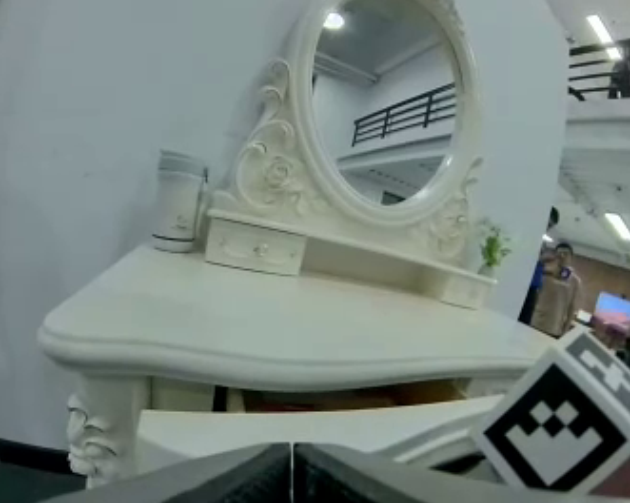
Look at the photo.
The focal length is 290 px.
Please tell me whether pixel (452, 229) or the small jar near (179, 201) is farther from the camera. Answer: pixel (452, 229)
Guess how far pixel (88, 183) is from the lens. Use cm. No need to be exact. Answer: approximately 49 cm
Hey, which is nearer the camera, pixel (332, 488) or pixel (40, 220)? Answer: pixel (332, 488)
